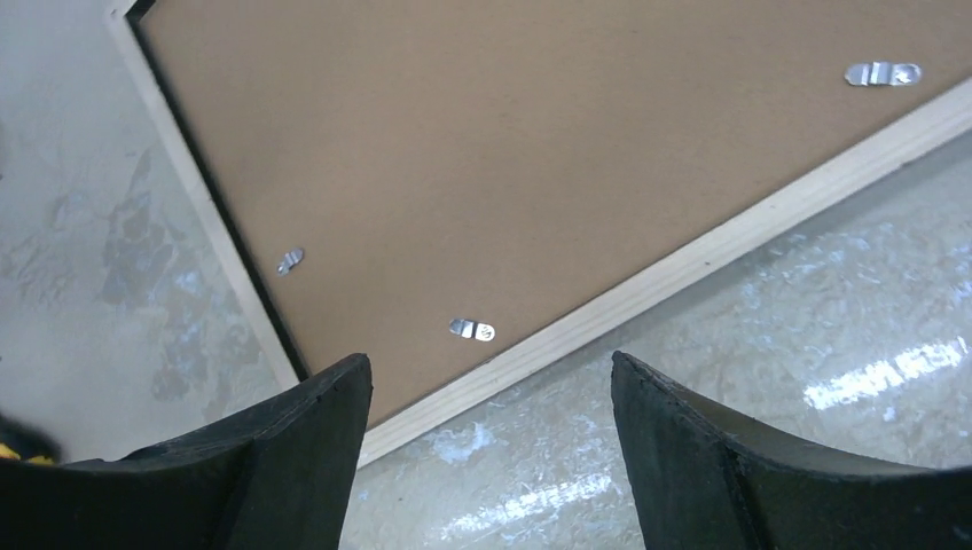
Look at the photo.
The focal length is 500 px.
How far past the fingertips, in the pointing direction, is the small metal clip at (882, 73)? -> 100 mm
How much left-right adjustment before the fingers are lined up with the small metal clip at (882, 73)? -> 147 mm right
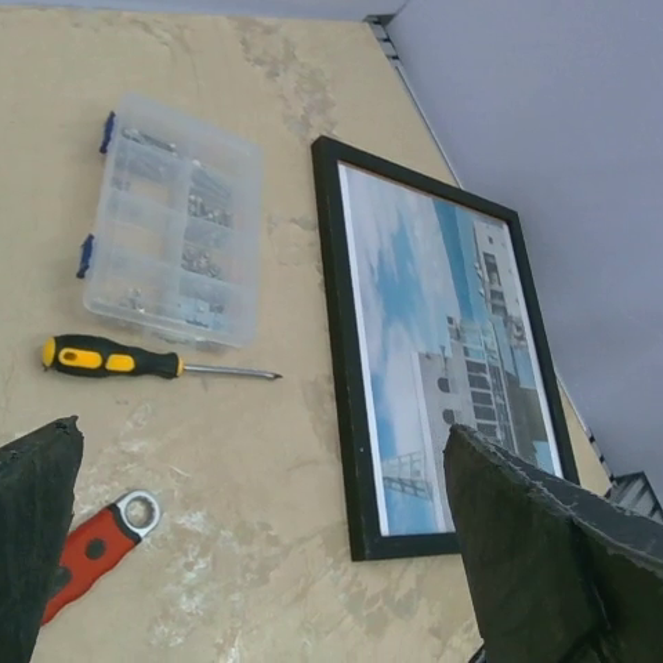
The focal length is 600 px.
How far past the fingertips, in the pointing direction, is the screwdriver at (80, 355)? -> 184 mm
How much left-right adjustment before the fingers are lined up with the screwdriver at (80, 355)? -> 140 mm left
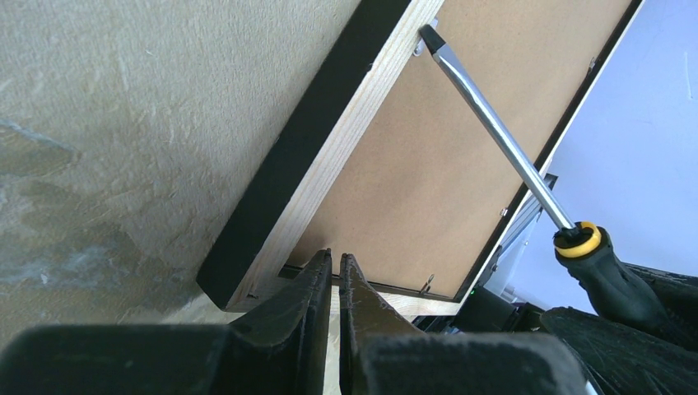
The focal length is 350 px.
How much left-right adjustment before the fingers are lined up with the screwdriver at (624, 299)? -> 114 mm right
